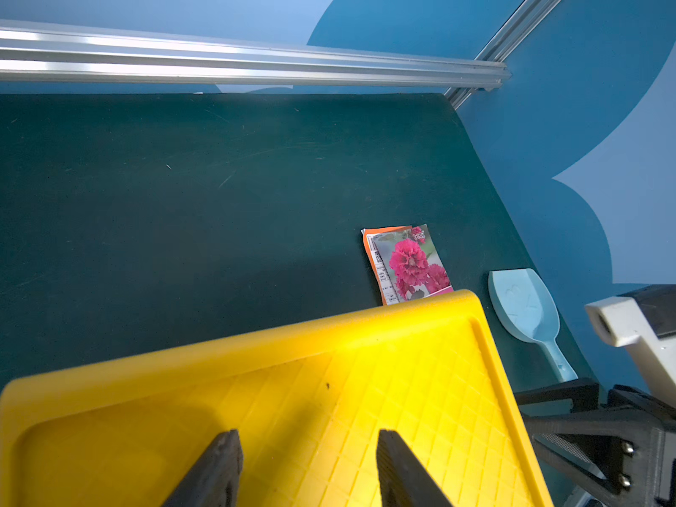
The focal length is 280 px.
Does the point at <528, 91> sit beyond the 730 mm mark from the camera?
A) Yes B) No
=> B
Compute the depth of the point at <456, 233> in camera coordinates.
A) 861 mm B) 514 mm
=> B
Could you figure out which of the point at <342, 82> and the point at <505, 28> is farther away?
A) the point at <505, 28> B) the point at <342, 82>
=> A
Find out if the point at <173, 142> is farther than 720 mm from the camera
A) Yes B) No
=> B
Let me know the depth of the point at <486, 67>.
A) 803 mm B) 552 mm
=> B
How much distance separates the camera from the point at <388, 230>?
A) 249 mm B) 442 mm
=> B
